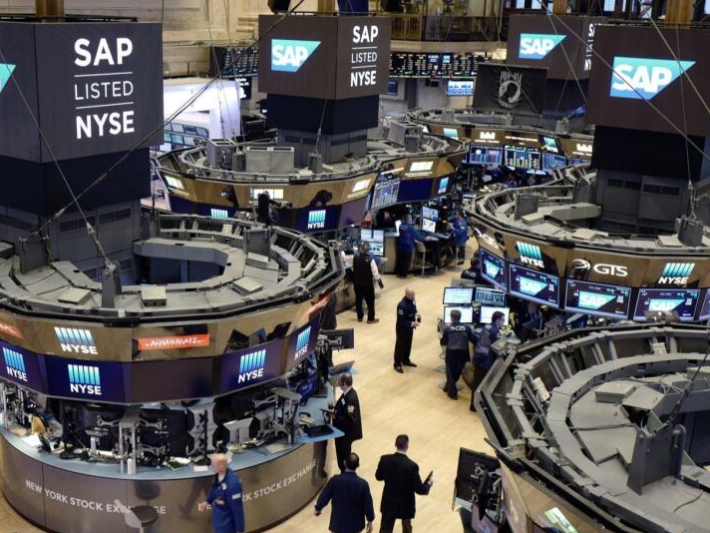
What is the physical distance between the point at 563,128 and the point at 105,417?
19.3 meters

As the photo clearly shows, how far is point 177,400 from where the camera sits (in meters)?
9.49

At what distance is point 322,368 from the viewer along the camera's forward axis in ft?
37.9

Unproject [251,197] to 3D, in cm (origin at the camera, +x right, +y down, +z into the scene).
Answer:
(-211, -142, 1700)

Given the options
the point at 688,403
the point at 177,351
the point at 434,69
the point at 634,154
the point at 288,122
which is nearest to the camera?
the point at 688,403

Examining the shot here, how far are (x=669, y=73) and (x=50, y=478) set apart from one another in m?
10.7

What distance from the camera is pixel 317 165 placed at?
1803cm

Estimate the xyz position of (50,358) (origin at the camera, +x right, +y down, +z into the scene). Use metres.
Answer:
(-3.38, 1.02, 9.12)

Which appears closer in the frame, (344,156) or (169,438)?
(169,438)

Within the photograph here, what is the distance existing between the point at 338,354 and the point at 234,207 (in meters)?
3.95

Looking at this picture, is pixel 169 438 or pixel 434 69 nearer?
pixel 169 438

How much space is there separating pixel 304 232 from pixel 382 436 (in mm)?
6541

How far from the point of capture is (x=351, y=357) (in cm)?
1540

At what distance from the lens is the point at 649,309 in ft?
42.0

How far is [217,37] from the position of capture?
3023cm

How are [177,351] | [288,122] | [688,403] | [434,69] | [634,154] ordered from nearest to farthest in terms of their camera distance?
1. [688,403]
2. [177,351]
3. [634,154]
4. [288,122]
5. [434,69]

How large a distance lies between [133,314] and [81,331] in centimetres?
58

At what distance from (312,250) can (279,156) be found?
656 centimetres

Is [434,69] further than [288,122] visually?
Yes

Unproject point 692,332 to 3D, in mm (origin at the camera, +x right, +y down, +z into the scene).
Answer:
(3319, 650, 8592)

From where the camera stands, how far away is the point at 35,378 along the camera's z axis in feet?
30.7

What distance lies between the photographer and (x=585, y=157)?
956 inches

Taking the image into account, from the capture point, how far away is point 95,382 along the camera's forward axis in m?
9.18
